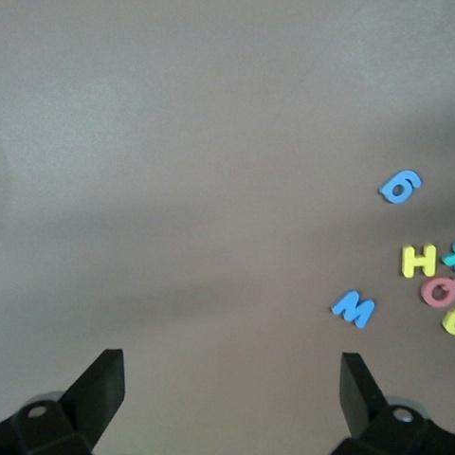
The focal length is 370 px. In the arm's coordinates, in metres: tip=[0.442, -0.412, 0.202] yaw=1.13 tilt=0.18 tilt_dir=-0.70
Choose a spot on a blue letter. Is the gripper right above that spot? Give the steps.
Blue letter: at (354, 310)
Going straight down, the gripper lands at: (255, 239)
Gap right in the image ~ 0.101 m
Gap up in the image ~ -0.075 m
Image right, in the arm's axes = (cos(yaw), sin(yaw)) = (cos(1.13), sin(1.13)) = (0.427, 0.904)
Image up, in the arm's axes = (-sin(yaw), cos(yaw)) = (-0.904, 0.427)
Move = gap right * image right + gap up * image up = 0.101 * (0.427, 0.904) + (-0.075) * (-0.904, 0.427) = (0.111, 0.059) m
New position = tip + move = (0.442, -0.412) + (0.111, 0.059) = (0.553, -0.353) m
Length of the move = sqrt(0.111**2 + 0.059**2) = 0.126 m
Lined up (within 0.02 m)? 0.126 >= 0.02, so no
